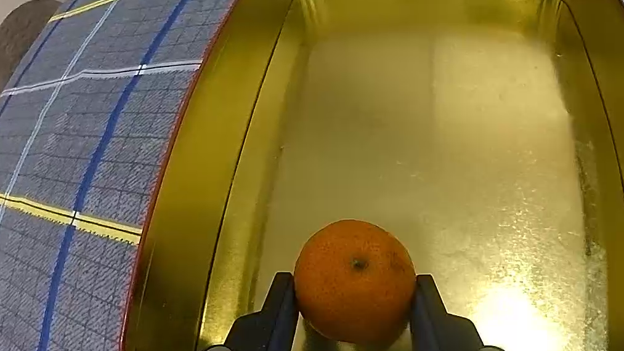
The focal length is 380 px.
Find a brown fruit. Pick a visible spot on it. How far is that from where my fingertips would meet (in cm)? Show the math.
Where the fingertips would meet: at (350, 283), depth ~ 13.1 cm
Brown fruit: at (355, 273), depth ~ 10.2 cm
Ahead = object depth - fingertip depth = 10.2 - 13.1 = -2.9 cm
Right of the fingertips ~ 0.1 cm
Down from the fingertips ~ -1.1 cm
Straight-line distance = sqrt(ahead**2 + right**2 + down**2) = sqrt((-2.9)**2 + 0.1**2 + (-1.1)**2) = 3.1 cm
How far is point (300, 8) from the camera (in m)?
0.212
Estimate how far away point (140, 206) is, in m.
0.170
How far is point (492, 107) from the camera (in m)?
0.164
